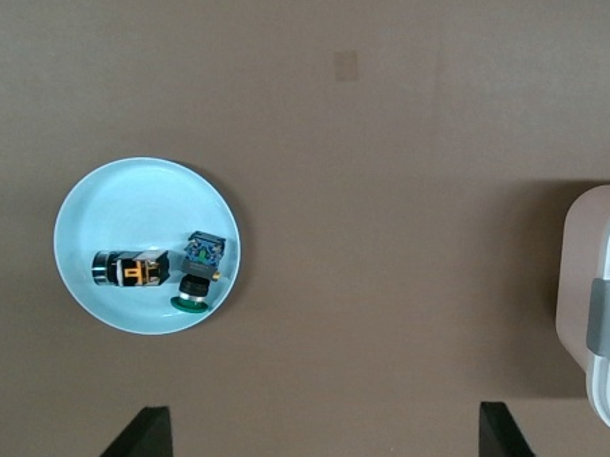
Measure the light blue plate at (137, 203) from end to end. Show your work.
Actual size ≈ 18.5 cm
Edges: (54, 245), (239, 245)
Size in the image = 239 − 54 = 185 px
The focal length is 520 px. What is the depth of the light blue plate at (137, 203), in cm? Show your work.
Distance from the camera = focal length × actual size / size in the image = 520 × 18.5 / 185 = 52.0 cm
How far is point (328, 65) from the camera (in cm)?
52.4
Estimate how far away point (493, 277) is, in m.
0.57
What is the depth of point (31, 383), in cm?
56.1
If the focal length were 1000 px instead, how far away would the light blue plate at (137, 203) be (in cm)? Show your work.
Distance from the camera = focal length × actual size / size in the image = 1000 × 18.5 / 185 = 100.0 cm
